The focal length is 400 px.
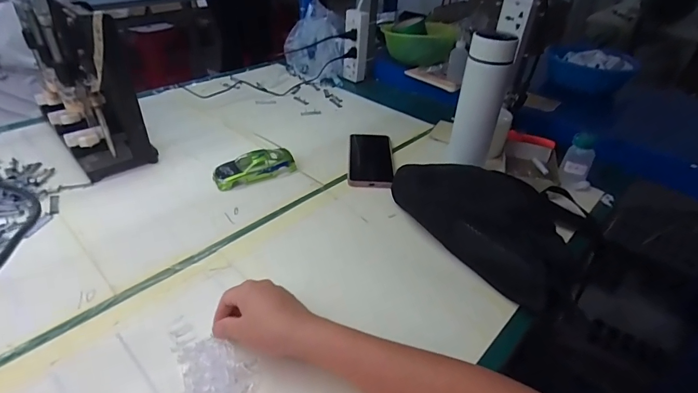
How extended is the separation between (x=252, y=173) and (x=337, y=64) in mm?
478

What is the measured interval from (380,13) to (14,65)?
38.53 inches

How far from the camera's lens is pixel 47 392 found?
35.3 centimetres

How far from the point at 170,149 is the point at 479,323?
560 mm

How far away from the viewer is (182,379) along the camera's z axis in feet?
1.21

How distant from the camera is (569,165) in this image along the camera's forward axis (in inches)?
24.67

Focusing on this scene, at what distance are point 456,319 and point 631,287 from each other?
2.916ft

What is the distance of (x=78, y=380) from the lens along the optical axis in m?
0.36

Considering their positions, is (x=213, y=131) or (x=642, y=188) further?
(x=642, y=188)

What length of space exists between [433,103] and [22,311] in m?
0.76

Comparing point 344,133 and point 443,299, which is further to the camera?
point 344,133

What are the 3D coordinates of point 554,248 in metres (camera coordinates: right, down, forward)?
(0.251, 0.063, 0.484)

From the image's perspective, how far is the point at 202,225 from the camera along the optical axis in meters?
0.54

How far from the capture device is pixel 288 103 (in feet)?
2.86

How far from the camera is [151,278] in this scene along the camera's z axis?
0.47 m

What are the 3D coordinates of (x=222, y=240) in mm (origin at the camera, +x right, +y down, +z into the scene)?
(-168, 58, 525)

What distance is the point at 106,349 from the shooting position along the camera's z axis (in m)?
0.39

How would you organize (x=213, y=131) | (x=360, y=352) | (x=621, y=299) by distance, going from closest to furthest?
(x=360, y=352) → (x=213, y=131) → (x=621, y=299)

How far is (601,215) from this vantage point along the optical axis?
59.9cm

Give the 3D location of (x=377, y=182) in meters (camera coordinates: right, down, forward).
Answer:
(0.045, -0.023, 0.628)

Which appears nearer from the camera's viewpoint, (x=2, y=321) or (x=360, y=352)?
(x=360, y=352)

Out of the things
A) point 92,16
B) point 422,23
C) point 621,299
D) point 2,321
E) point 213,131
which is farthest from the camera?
point 621,299

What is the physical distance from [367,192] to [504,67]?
26.0 centimetres
